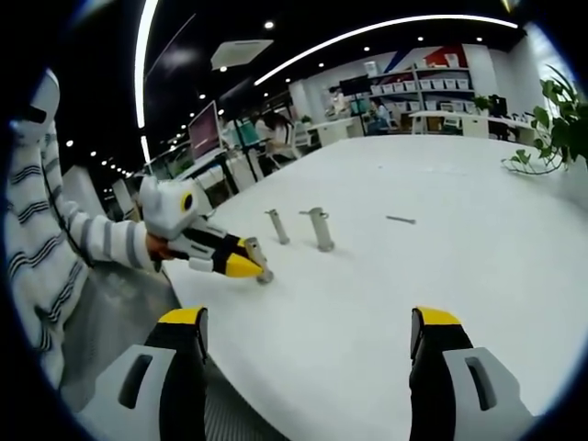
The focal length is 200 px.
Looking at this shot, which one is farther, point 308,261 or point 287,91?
point 287,91

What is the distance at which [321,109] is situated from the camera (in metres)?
5.01

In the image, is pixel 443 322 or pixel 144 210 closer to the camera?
pixel 443 322

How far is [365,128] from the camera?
146.44 inches

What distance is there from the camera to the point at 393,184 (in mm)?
411

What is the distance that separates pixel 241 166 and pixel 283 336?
2171 millimetres

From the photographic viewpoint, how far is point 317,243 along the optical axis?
30.9cm

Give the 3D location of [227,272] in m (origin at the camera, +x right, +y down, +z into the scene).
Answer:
(-0.097, 0.061, 0.230)

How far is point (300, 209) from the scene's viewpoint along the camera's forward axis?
43.7cm

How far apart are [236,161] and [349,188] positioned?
1.92m

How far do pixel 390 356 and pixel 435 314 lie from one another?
57 millimetres

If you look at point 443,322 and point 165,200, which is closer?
point 443,322

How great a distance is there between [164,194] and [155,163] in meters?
5.58

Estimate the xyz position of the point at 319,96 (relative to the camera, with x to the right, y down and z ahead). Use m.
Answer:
(0.466, -3.784, 4.873)

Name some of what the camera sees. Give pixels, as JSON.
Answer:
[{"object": "dark ceiling", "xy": [203, 18]}]

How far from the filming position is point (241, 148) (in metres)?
1.94

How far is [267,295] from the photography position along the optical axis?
9.55 inches

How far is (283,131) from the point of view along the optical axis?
222.3 centimetres
